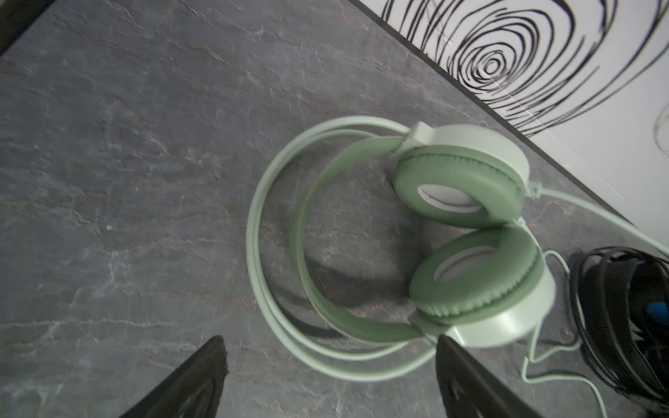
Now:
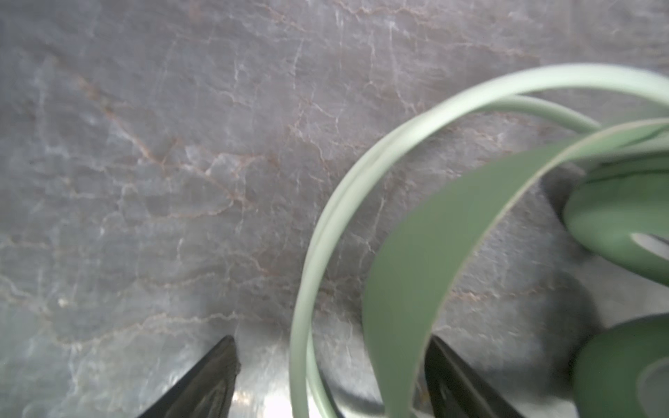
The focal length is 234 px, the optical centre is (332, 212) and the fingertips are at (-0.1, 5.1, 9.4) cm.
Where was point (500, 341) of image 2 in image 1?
[371, 262]
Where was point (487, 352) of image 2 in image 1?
[364, 268]
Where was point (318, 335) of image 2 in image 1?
[262, 254]
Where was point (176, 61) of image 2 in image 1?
[184, 106]
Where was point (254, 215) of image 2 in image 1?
[225, 185]
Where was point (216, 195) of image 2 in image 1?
[204, 173]
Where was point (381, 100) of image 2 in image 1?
[295, 131]
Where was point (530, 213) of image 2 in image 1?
[381, 191]
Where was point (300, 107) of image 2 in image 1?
[251, 132]
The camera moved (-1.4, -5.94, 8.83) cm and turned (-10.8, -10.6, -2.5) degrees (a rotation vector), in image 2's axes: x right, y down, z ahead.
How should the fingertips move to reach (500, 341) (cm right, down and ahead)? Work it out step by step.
In image 1: (371, 262)
Lens distortion: small
Corrected for the turn = (371, 262) rotated by (10.8, 10.6, 2.5) degrees = (415, 221)
Shift in y = 221 - 341 = -120 px
Pixels from centre = 221 - 212 = 9 px
Depth = (focal length · move down - pixels from centre · move ahead) / shift = (234 · (-5.94) - 9 · 8.83) / (-120) = (-1389.96 - 79.47) / (-120) = -1469.43 / (-120) = 12.2 cm
Right of the camera ≈ 8.8 cm
Down from the camera ≈ 6.3 cm
From the fingertips = (right, down, depth) - fingertips = (8.8, 6.3, 12.2) - (-0.1, 5.1, 9.4) = (8.9, 1.2, 2.8) cm
Would closing now pinch that exact spot? no
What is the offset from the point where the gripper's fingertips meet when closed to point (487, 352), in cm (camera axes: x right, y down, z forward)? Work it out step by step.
In image 1: (364, 268)
Lens distortion: small
Corrected for the turn = (364, 268) rotated by (10.8, 10.6, 2.5) degrees = (407, 226)
Shift in y = 226 - 352 = -126 px
Pixels from centre = 226 - 212 = 14 px
Depth = (focal length · move down - pixels from centre · move ahead) / shift = (234 · (-5.94) - 14 · 8.83) / (-126) = (-1389.96 - 123.62) / (-126) = -1513.58 / (-126) = 12.0 cm
Right of the camera ≈ 8.0 cm
Down from the camera ≈ 6.7 cm
From the fingertips = (right, down, depth) - fingertips = (8.0, 6.7, 12.0) - (-0.1, 5.1, 9.4) = (8.1, 1.6, 2.6) cm
Would closing now pinch that exact spot? no
